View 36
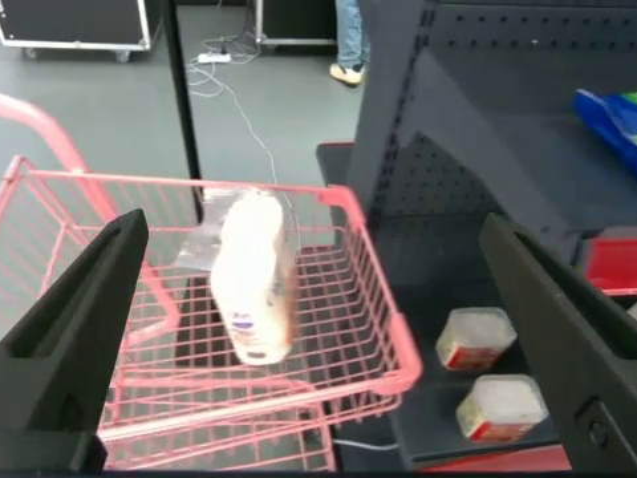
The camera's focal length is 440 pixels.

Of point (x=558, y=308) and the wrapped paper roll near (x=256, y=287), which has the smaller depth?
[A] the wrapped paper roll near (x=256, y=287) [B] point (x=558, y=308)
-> [B] point (x=558, y=308)
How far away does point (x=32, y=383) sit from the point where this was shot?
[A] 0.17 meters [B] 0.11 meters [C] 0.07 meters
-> [C] 0.07 meters
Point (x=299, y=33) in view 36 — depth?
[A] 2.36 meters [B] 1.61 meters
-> [A] 2.36 meters
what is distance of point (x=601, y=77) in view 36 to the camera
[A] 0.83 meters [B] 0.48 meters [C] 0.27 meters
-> [B] 0.48 meters
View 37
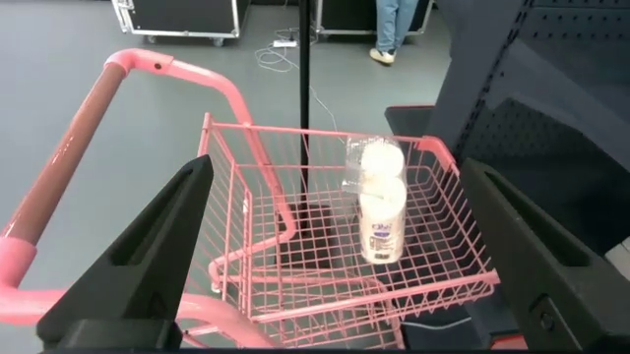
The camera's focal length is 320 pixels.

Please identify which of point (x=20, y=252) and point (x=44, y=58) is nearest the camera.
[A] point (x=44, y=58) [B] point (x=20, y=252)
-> [B] point (x=20, y=252)
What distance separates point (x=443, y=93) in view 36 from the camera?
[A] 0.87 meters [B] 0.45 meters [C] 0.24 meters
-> [B] 0.45 meters
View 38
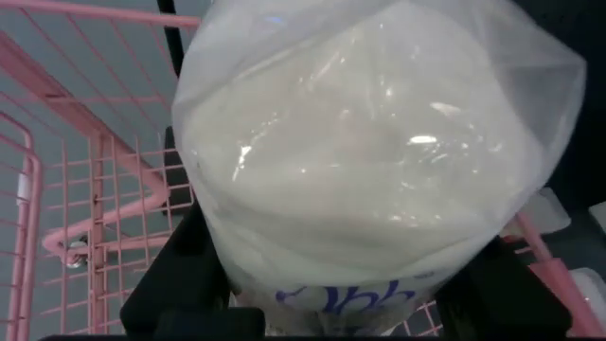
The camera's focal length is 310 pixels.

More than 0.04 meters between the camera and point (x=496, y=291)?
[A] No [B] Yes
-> [B] Yes
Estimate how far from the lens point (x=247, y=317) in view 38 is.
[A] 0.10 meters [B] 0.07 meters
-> [B] 0.07 meters
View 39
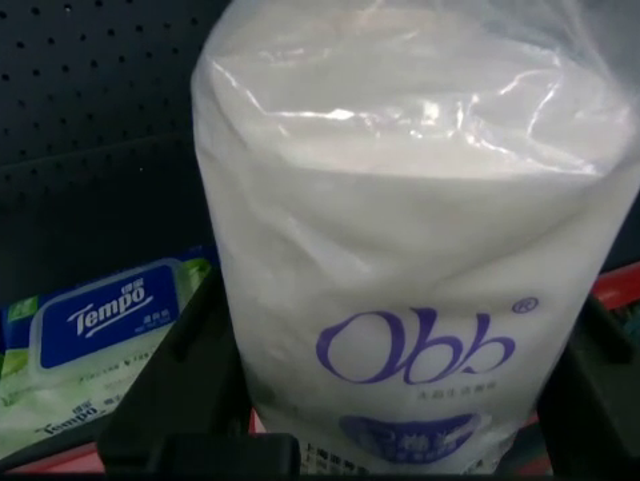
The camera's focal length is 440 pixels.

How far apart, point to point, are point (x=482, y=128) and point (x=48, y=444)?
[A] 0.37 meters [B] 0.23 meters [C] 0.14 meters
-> [A] 0.37 meters
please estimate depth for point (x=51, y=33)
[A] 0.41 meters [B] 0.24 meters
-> [A] 0.41 meters
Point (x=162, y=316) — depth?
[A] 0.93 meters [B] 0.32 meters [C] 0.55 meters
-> [B] 0.32 meters
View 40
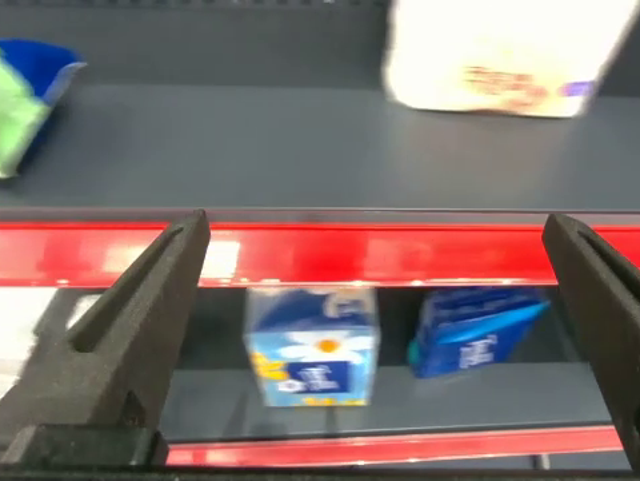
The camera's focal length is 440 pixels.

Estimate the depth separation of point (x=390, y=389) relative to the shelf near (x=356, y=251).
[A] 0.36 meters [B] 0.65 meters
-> [A] 0.36 meters
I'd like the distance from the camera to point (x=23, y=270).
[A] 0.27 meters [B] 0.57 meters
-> [A] 0.27 meters
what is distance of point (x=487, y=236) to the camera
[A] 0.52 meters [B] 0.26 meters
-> [B] 0.26 meters
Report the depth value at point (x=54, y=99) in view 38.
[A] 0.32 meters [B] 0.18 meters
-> [A] 0.32 meters
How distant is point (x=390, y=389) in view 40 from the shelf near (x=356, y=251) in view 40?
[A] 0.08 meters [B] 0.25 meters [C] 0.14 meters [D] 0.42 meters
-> [D] 0.42 meters
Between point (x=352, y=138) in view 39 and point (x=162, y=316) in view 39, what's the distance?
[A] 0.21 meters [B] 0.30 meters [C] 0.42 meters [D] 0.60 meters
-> [B] 0.30 meters
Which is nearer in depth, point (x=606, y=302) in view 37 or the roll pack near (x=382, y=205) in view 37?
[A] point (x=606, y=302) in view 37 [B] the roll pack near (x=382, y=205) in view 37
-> [A] point (x=606, y=302) in view 37
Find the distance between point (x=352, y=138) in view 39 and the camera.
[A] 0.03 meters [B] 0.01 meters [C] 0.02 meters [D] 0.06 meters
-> [D] 0.06 meters
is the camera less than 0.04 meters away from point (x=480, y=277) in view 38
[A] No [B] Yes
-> [A] No
